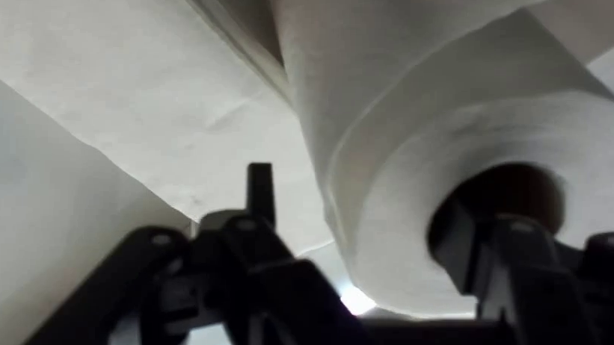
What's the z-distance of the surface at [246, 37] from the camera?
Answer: 22.0cm
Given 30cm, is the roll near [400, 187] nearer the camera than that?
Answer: yes
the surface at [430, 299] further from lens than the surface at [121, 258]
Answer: yes
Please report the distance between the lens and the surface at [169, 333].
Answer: 11.7cm
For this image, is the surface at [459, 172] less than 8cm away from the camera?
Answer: no
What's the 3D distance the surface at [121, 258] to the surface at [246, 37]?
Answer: 13.3cm
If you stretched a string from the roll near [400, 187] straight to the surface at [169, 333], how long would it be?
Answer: 7.0cm
